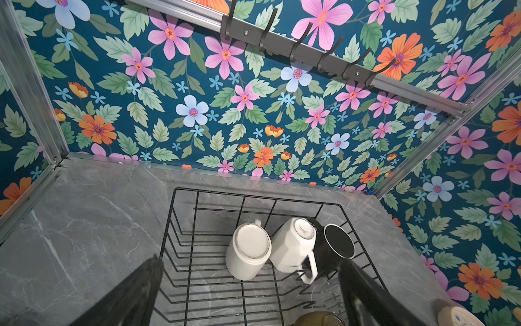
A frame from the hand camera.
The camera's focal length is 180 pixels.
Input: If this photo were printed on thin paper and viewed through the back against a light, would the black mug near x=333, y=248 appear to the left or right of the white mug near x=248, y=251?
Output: left
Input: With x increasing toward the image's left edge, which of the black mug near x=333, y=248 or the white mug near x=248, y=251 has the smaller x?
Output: the black mug
